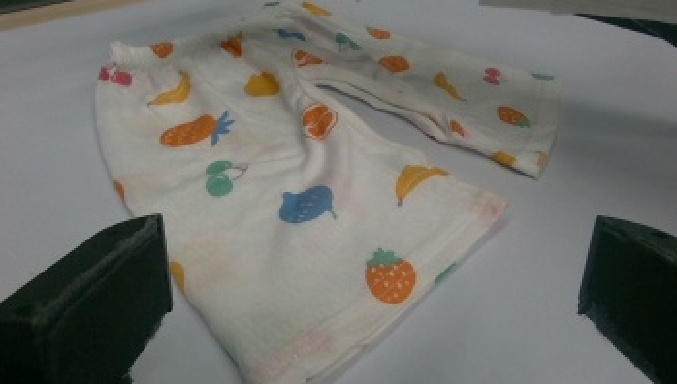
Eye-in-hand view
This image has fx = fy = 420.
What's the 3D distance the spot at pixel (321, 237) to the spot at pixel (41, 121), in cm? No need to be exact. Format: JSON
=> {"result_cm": 19}
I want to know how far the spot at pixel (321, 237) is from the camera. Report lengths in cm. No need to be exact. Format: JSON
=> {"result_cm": 20}
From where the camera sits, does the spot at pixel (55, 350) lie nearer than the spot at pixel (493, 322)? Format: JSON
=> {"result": true}
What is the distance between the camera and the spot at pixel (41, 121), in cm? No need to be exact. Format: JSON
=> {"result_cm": 26}
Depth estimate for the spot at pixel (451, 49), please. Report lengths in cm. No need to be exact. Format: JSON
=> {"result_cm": 40}
